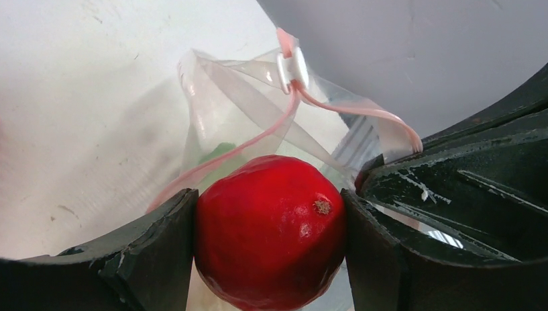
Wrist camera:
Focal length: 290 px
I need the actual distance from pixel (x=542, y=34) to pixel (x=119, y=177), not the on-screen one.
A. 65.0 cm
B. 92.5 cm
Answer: A
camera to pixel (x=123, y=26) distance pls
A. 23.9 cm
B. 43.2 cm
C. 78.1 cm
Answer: B
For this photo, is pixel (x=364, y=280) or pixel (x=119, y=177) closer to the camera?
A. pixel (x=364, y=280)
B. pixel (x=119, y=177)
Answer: A
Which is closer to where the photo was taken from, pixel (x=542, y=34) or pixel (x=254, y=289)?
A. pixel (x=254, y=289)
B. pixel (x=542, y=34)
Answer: A
